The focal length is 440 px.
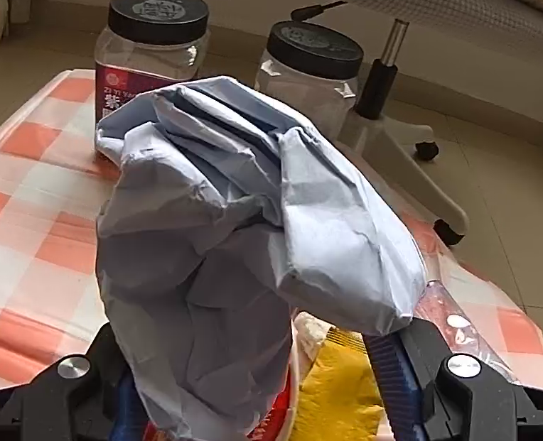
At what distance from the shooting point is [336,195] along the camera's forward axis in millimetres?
88

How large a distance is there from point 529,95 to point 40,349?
4.989 ft

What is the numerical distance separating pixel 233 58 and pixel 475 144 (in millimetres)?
791

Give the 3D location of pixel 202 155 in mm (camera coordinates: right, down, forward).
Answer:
(-14, -13, 87)

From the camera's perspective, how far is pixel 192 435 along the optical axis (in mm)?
86

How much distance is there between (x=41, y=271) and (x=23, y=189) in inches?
4.05

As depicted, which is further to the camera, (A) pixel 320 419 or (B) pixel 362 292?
(A) pixel 320 419

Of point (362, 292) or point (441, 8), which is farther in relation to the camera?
point (441, 8)

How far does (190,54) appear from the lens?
360 millimetres

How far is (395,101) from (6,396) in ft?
4.53

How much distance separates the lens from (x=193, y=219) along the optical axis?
0.268 feet

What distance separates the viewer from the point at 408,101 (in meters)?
1.32

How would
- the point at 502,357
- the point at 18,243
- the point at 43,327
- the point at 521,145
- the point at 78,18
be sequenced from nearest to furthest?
the point at 43,327
the point at 18,243
the point at 502,357
the point at 78,18
the point at 521,145

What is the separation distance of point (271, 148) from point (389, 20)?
1.26m

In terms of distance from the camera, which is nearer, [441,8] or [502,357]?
[502,357]

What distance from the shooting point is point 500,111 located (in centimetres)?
130.4

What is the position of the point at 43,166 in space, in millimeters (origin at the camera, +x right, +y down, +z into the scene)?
(-234, -51, 406)

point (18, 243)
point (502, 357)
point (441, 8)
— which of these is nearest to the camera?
point (18, 243)

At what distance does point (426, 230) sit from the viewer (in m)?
0.46

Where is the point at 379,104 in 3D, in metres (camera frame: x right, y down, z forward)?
(0.210, -0.223, 0.811)

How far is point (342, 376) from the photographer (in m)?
0.28

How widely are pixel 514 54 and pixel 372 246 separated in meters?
0.54

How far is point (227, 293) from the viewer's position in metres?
0.09
